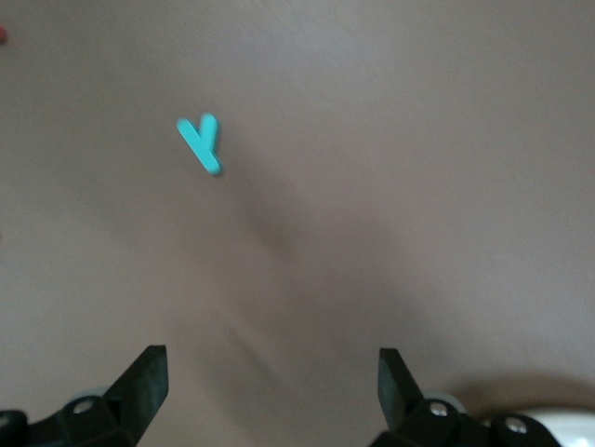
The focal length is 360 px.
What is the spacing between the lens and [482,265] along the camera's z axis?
220 mm

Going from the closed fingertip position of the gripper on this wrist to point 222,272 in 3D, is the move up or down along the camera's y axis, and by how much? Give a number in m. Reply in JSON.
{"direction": "up", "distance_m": 0.029}

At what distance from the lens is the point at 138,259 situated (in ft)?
0.78

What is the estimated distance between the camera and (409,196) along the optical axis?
0.21m

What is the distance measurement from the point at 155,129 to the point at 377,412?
235 mm

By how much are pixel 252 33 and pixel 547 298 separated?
0.24 metres

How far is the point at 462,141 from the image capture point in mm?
207

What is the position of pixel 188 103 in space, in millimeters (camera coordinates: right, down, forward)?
(-67, -73, 215)

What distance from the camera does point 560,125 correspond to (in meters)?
0.20

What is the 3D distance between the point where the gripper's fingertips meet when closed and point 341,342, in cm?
8.4

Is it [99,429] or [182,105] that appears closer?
[99,429]

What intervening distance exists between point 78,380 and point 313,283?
0.19 meters

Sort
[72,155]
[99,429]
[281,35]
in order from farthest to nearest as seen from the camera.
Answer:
1. [72,155]
2. [281,35]
3. [99,429]

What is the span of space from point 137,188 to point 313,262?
12.1 cm

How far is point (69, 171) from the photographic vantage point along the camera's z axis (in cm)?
22.9

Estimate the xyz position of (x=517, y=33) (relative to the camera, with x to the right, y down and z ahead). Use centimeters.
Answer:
(11.9, -10.4, 19.5)

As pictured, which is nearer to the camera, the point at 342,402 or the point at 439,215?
the point at 439,215

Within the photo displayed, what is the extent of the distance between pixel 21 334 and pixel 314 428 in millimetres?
219

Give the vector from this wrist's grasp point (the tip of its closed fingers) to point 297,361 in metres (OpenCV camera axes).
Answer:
(0.009, 0.032, 0.078)

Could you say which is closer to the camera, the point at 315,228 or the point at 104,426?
the point at 104,426

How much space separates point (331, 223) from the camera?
0.22 m

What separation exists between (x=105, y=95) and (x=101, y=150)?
3.3cm

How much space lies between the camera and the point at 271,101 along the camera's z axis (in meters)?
0.21

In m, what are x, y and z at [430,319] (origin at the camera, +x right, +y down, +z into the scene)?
(0.084, 0.060, 0.229)

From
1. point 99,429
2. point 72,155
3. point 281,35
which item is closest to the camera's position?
point 99,429

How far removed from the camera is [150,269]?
9.34 inches

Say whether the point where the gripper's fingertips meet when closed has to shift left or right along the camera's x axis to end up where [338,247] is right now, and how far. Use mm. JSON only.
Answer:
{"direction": "right", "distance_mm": 35}
